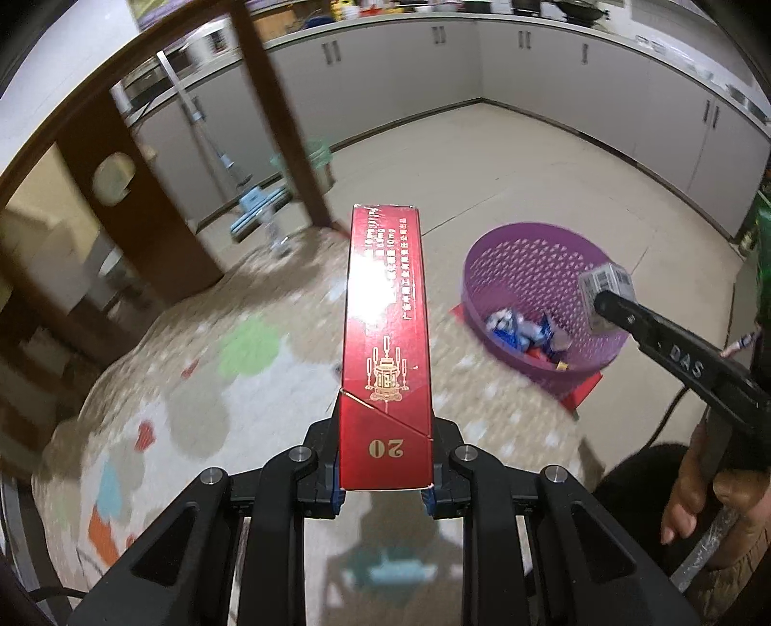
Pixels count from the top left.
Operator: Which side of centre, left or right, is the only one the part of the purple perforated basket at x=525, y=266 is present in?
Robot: Right
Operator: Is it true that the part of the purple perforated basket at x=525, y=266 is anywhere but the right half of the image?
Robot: No
